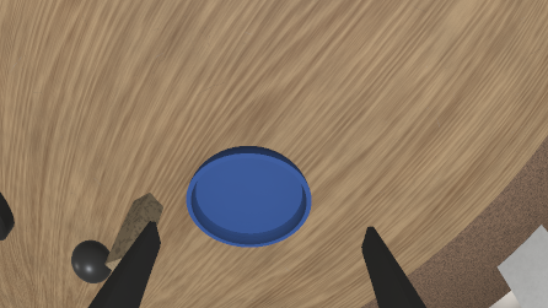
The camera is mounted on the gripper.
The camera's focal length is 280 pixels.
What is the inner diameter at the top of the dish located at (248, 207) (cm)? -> 8cm
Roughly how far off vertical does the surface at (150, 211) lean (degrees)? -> 0°
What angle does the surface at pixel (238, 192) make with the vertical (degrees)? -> 90°
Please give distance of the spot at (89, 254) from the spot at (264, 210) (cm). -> 15cm
